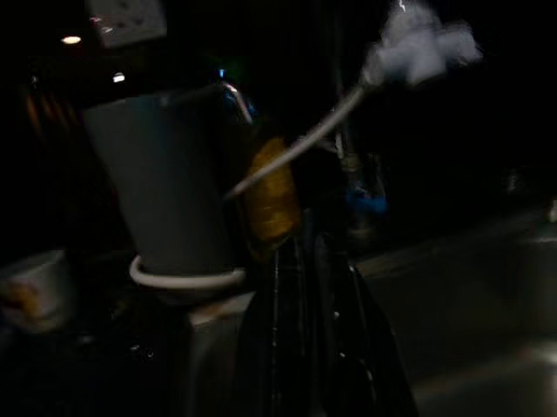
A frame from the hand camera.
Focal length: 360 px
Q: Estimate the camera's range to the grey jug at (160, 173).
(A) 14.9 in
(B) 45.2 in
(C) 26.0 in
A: (A)
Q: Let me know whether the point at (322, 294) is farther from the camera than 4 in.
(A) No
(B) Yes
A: (A)
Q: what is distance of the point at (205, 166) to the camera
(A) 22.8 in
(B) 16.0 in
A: (B)
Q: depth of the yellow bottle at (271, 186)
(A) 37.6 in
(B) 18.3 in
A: (B)
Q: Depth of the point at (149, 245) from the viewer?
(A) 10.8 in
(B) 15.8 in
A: (B)
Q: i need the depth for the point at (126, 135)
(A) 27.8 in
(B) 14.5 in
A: (B)
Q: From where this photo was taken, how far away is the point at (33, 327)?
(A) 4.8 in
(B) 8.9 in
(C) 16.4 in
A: (C)
